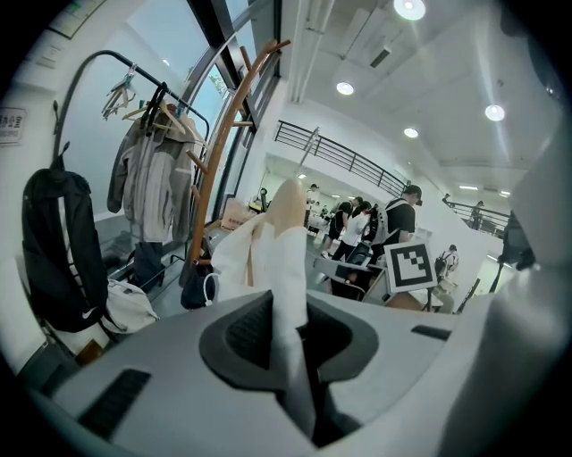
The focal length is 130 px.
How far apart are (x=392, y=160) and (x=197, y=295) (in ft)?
23.051

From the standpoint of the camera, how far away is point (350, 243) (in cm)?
231.1

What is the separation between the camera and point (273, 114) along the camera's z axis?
307.2 centimetres

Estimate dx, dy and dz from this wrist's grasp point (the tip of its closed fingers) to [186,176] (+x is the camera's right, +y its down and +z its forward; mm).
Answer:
(-581, -343, 547)

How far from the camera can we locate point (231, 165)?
8.443 feet

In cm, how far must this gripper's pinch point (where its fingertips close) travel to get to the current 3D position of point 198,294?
47.8

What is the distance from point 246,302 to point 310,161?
16.562ft

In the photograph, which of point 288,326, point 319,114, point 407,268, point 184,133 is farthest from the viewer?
point 319,114

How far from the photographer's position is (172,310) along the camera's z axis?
826 mm

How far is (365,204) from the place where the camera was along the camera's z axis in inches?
89.13

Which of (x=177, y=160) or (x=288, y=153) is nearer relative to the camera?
(x=177, y=160)

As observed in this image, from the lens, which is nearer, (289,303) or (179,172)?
(289,303)

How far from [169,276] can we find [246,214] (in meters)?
1.943

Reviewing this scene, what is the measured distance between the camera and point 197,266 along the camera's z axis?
0.433m

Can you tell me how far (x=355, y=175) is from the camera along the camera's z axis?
464.4 cm

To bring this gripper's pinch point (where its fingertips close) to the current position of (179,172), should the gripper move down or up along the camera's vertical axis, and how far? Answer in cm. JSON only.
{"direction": "up", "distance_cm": 35.9}

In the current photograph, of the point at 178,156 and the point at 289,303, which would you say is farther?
the point at 178,156

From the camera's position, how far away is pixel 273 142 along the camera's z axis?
4.237 meters

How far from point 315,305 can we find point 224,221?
3024mm

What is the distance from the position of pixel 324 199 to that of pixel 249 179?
3.187 meters

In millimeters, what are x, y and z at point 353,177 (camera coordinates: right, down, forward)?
(2608, -1860, 4657)

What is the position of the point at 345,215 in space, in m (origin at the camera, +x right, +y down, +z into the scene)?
(1.392, -0.237, 2.950)

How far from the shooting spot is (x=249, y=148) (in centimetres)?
324.6

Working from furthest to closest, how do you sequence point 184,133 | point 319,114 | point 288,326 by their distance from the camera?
point 319,114 → point 184,133 → point 288,326

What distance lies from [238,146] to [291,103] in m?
3.427

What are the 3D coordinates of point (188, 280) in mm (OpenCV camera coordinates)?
(-366, 209, 426)

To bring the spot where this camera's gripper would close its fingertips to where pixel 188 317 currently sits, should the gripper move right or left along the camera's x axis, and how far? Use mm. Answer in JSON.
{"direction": "left", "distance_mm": 61}
